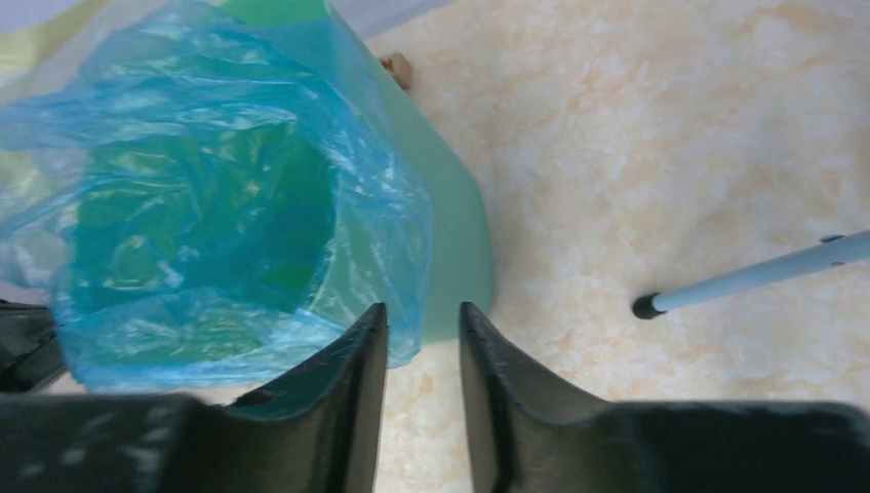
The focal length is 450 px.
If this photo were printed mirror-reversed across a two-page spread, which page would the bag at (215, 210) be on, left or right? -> right
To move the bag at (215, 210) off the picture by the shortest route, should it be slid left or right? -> left
